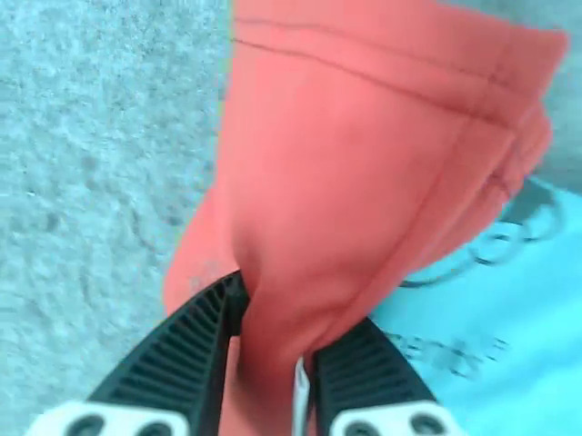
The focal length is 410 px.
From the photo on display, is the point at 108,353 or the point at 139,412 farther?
the point at 108,353

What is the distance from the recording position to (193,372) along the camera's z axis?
0.290 ft

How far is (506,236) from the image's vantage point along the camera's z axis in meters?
0.206

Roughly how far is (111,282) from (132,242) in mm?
27

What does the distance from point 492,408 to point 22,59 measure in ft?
0.994

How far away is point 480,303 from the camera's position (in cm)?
21.1

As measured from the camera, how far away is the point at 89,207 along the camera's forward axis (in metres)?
0.227

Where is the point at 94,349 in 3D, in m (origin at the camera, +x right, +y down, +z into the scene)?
(-0.122, 0.078, 0.245)

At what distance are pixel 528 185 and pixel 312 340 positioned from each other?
154 millimetres

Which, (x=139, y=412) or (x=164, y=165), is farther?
(x=164, y=165)

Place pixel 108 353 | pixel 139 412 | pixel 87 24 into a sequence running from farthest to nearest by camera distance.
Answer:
1. pixel 108 353
2. pixel 87 24
3. pixel 139 412

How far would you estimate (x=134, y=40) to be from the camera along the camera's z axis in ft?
0.692

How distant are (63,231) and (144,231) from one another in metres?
0.044

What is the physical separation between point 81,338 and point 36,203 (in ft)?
0.271

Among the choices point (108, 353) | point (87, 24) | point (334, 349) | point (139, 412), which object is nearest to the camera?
point (139, 412)

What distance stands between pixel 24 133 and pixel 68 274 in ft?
0.264

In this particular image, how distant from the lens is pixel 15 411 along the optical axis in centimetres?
24.8

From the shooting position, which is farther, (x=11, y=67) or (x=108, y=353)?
(x=108, y=353)

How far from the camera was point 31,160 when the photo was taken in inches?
8.65

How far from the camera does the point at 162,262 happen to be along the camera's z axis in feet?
0.779

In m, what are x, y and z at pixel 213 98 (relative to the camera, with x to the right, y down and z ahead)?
(-0.046, -0.064, 0.220)

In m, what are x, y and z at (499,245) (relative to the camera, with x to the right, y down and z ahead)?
(0.100, 0.014, 0.207)

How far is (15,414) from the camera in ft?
0.816
